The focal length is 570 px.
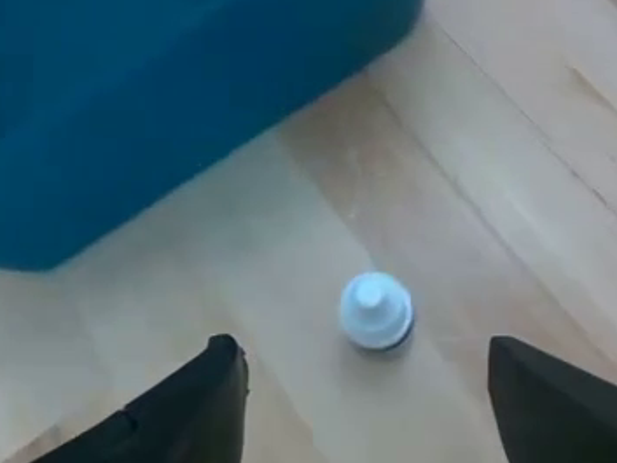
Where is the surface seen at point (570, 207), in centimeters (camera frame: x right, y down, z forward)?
(7.9, -0.7, 17.0)

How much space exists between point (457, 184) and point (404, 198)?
17 mm

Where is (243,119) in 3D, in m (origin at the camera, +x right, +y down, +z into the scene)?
(-0.020, -0.034, 0.177)

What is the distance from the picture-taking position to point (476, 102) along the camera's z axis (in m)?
0.186

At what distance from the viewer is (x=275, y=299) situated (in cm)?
17.9

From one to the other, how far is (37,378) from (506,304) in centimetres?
15.2

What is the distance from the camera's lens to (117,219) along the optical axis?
7.36 inches

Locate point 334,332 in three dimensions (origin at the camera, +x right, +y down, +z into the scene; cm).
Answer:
(0.8, 3.1, 17.3)

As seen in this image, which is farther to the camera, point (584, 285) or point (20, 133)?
point (584, 285)

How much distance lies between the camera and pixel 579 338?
159 millimetres

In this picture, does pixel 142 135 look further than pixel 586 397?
Yes

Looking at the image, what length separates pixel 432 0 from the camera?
20.0 cm

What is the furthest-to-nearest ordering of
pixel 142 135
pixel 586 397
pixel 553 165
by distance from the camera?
pixel 553 165 > pixel 142 135 > pixel 586 397

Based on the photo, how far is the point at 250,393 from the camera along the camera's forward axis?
0.173m

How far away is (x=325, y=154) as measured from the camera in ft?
0.623

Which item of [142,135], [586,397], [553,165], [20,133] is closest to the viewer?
[586,397]

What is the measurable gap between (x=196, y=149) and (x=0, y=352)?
9.8cm

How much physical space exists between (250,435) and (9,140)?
10.4 centimetres

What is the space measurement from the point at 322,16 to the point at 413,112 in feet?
0.167

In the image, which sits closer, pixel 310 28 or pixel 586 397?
pixel 586 397

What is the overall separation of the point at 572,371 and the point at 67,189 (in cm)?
12.9

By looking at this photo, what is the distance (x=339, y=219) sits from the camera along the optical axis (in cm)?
18.2

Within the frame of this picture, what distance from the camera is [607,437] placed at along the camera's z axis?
0.068 m
